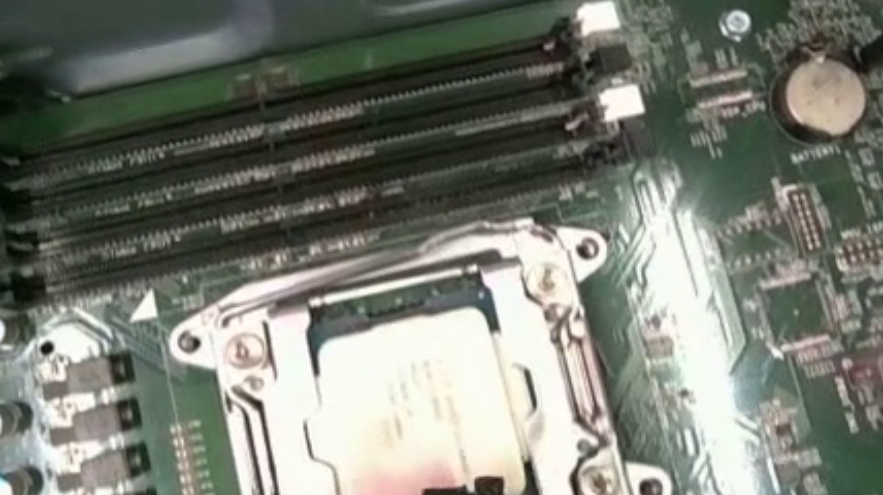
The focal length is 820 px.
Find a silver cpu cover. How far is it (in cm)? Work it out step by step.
Location: (390, 376)
Edges: (231, 447), (599, 373)
Apparent size = √((599 − 231)² + (447 − 373)²) = 375 px
Real size ≈ 8.3 cm
Depth = focal length × real size ÷ apparent size = 820 × 8.3 ÷ 375 = 18.1 cm
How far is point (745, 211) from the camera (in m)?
0.20
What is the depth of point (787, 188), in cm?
19.9
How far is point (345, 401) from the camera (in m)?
0.18
